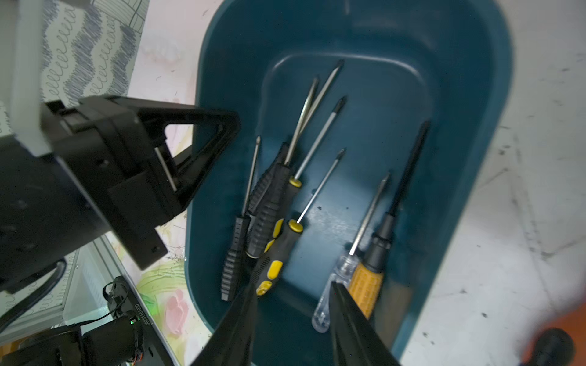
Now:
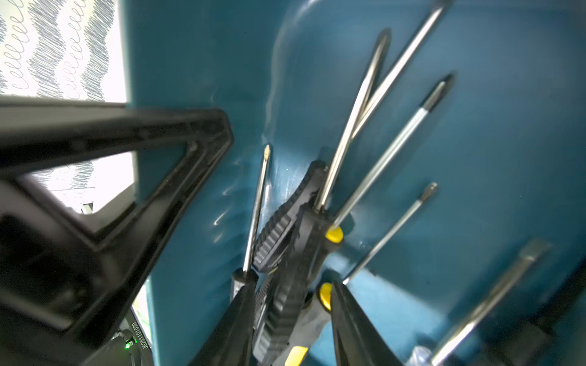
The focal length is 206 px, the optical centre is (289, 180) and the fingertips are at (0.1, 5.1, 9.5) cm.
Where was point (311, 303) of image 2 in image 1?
[283, 229]
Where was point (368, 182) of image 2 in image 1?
[312, 150]
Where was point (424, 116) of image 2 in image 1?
[335, 115]
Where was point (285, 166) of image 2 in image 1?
[266, 148]
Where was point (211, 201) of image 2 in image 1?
[226, 165]
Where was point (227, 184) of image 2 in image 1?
[235, 157]
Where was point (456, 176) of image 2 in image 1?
[350, 144]
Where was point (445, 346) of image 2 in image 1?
[354, 242]
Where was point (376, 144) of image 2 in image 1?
[315, 132]
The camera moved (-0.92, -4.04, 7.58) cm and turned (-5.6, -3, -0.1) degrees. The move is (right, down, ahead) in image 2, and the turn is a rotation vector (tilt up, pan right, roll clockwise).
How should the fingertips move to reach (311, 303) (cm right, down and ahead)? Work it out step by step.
Same point in image 1: (283, 229)
Lens distortion: small
Corrected for the turn = (283, 229) rotated by (5.6, 3, 0.1) degrees = (294, 208)
Shift in y = 208 - 303 = -95 px
Pixels from centre = 208 - 180 = 28 px
Depth = (focal length * move down - pixels from centre * move ahead) / shift = (206 * (-4.04) - 28 * 7.58) / (-95) = (-832.24 - 212.24) / (-95) = -1044.48 / (-95) = 11.0 cm
Right of the camera ≈ 1.2 cm
Down from the camera ≈ 6.2 cm
From the fingertips = (right, down, depth) - fingertips = (1.2, 6.2, 11.0) - (0.1, 5.1, 9.5) = (1.1, 1.1, 1.5) cm
Between the fingers? maybe
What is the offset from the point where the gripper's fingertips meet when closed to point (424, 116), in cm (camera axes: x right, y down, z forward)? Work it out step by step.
Same point in image 1: (335, 115)
Lens distortion: small
Corrected for the turn = (335, 115) rotated by (5.6, 3, 0.1) degrees = (349, 91)
Shift in x = 349 - 424 = -75 px
Pixels from centre = 349 - 289 = 60 px
Depth = (focal length * move right - pixels from centre * move ahead) / shift = (206 * (-0.92) - 60 * 7.58) / (-75) = (-189.52 - 454.8) / (-75) = -644.32 / (-75) = 8.6 cm
Right of the camera ≈ 5.7 cm
Down from the camera ≈ -2.5 cm
From the fingertips = (right, down, depth) - fingertips = (5.7, -2.5, 8.6) - (0.1, 5.1, 9.5) = (5.6, -7.6, -0.9) cm
Between the fingers? no
